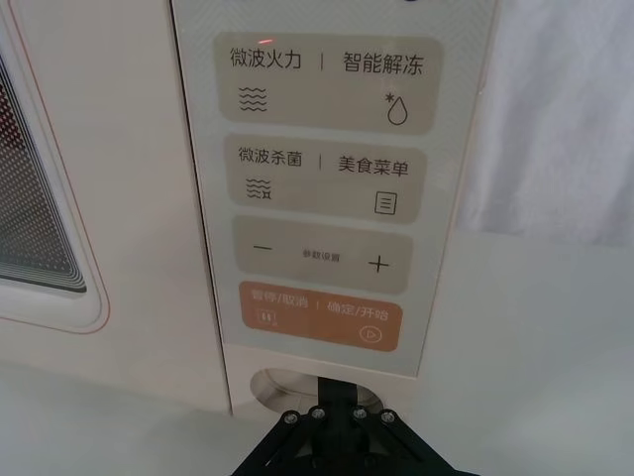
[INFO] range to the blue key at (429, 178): No blue key in view
